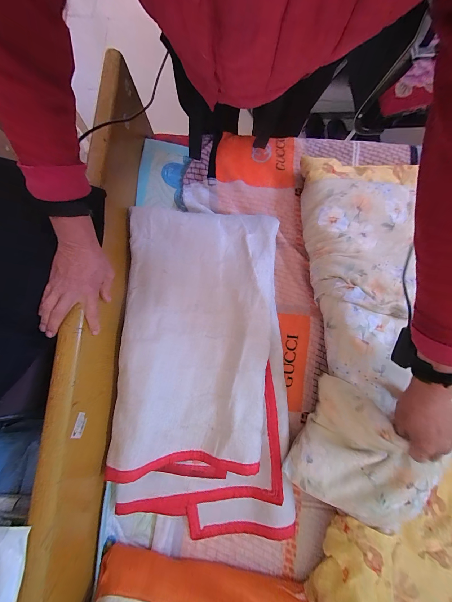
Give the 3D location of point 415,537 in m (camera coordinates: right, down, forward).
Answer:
(0.394, 0.494, 0.470)

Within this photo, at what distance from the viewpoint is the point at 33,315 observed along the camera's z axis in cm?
47.4

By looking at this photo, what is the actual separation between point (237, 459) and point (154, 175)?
746mm

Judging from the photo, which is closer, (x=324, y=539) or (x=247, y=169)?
(x=324, y=539)

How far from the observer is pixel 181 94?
59.3 cm

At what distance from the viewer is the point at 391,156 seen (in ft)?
2.241

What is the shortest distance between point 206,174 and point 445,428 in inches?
28.68

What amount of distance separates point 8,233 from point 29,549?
520 mm

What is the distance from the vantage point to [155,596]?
415 mm

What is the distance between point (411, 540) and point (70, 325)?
0.806 metres

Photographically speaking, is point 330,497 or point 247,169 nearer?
point 330,497

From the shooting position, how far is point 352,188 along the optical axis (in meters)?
0.545

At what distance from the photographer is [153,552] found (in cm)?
46.6

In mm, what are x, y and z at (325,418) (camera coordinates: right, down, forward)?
(206, 244, 468)

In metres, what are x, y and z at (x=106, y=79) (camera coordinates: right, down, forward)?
(-0.265, -0.491, 0.498)

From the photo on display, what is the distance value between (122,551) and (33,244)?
65.7 cm

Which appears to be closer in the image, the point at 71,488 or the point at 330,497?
the point at 71,488

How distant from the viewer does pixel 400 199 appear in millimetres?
559

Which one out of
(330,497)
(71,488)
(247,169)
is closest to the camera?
(71,488)

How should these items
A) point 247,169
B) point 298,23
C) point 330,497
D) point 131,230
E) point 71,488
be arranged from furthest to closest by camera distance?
point 247,169 > point 131,230 > point 330,497 > point 71,488 > point 298,23

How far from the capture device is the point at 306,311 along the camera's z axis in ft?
1.896

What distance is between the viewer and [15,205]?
1.425ft

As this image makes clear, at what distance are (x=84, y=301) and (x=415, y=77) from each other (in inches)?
54.22
